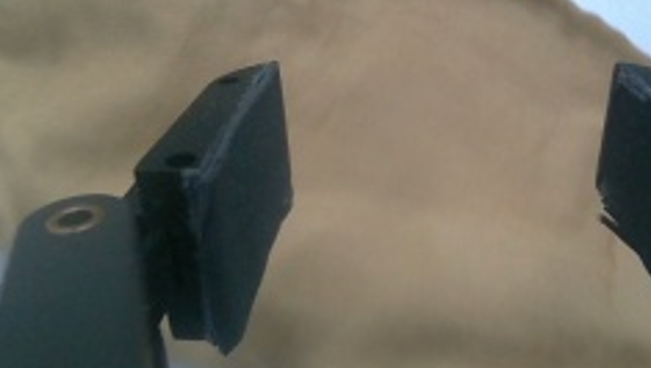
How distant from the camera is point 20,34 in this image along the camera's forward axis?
0.200 metres

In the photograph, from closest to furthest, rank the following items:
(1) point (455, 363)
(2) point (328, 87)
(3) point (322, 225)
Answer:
(1) point (455, 363) → (3) point (322, 225) → (2) point (328, 87)

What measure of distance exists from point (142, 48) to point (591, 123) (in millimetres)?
154

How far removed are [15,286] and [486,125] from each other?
0.528 feet

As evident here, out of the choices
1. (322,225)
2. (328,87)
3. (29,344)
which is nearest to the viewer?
(29,344)

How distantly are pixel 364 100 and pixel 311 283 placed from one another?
6.5cm

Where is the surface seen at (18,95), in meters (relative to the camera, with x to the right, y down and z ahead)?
(-0.091, -0.027, 0.192)

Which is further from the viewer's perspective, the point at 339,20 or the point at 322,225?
the point at 339,20

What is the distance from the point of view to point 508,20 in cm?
22.1

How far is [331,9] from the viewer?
0.710 feet

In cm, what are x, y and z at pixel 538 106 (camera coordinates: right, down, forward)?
(7.6, -2.8, 20.6)

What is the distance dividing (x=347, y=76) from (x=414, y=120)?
0.027 metres

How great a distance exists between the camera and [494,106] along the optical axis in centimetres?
20.4

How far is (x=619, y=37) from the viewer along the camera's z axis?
0.718 feet

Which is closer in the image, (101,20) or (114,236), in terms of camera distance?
(114,236)

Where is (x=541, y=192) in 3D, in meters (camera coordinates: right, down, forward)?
(0.070, 0.003, 0.188)

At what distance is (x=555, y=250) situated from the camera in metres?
0.177

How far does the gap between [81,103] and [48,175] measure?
0.025 m

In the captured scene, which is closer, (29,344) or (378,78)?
(29,344)

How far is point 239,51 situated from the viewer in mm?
206

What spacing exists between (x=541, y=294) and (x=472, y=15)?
109mm

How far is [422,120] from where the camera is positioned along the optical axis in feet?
0.655

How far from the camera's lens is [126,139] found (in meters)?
0.189
